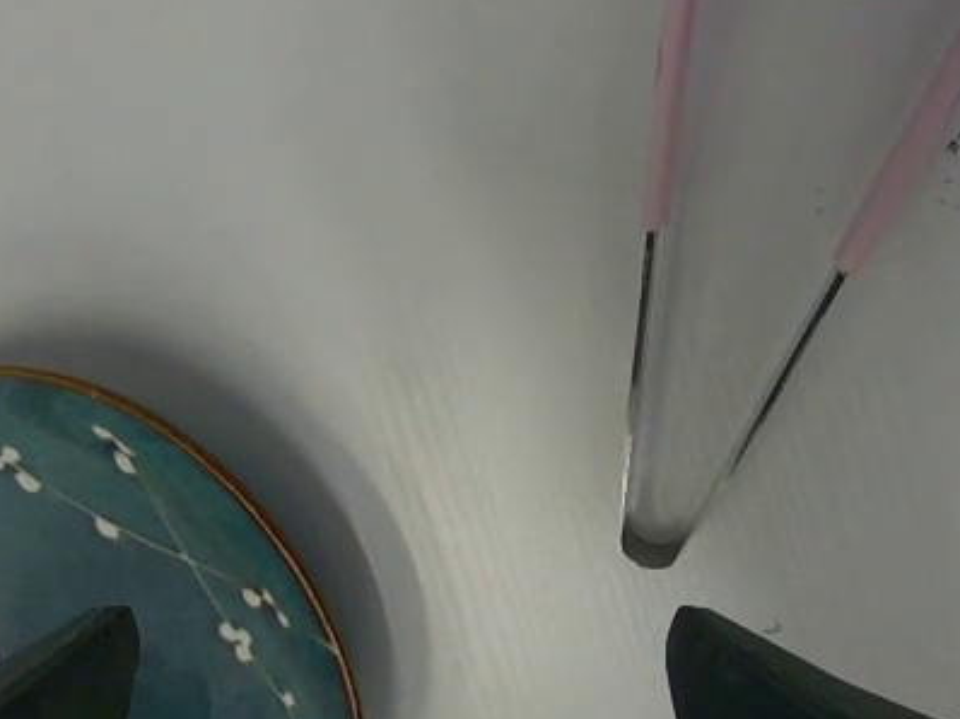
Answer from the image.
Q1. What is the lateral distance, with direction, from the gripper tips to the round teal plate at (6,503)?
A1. 13.2 cm left

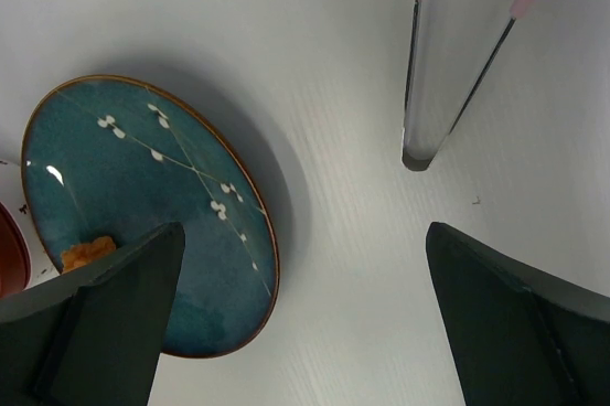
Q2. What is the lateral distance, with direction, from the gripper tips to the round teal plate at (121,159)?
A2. 12.9 cm left

